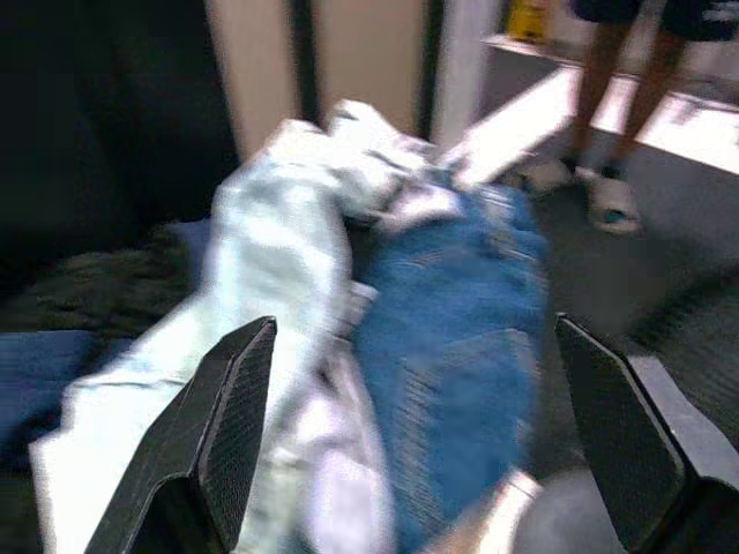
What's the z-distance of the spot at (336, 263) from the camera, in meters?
It's 0.211 meters away.
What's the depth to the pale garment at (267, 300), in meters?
Approximately 0.222 meters.
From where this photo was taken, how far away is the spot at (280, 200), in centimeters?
Estimated at 23.1 centimeters.
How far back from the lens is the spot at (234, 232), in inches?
That's 10.5 inches.
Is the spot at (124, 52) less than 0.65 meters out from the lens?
yes
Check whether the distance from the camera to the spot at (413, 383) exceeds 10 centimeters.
yes
